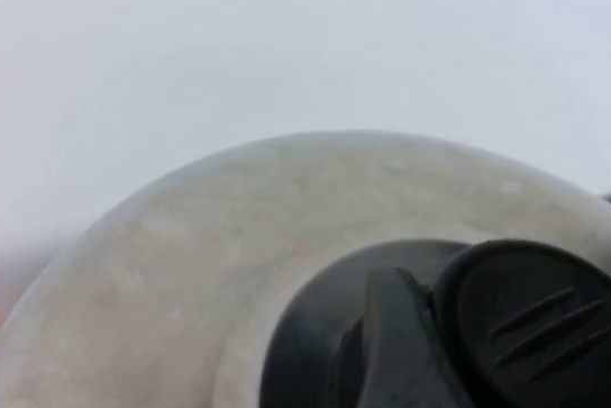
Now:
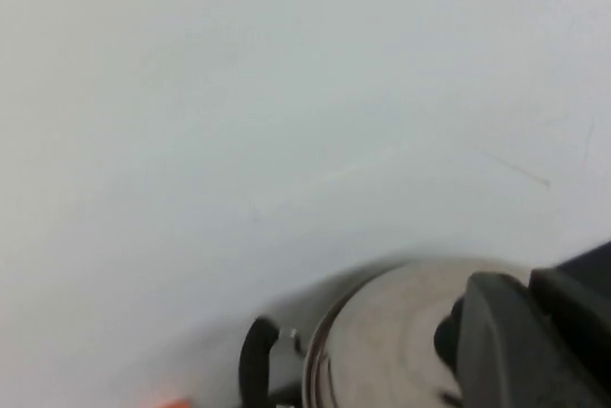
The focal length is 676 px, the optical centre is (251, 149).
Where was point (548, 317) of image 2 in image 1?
on the gripper
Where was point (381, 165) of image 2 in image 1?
[289, 61]
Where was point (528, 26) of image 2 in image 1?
out of view
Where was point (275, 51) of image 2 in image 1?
out of view
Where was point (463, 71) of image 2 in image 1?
out of view
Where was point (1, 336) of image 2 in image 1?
out of view
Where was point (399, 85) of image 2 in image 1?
out of view
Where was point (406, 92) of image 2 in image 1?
out of view
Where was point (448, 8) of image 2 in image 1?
out of view
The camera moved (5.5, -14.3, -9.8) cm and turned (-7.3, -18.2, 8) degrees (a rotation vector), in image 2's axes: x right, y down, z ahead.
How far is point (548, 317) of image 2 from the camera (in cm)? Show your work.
Same point in image 1: it moves with the camera, so can't triangulate
Estimated depth ≈ 9.5 cm
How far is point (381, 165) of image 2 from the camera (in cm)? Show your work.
Same point in image 1: (289, 61)
Lens distortion: small
Corrected for the turn = (289, 61) rotated by (7.3, 18.2, -8) degrees = (499, -59)
Disparity in y = -59 - 165 = -224 px
Pixels from centre = -59 - 149 = -208 px
Depth = (focal length · move down - pixels from centre · move ahead) / disparity = (676 · (-14.3) - (-208) · (-9.8)) / (-224) = (-9666.8 - 2038.4) / (-224) = -11705.2 / (-224) = 52.3 cm
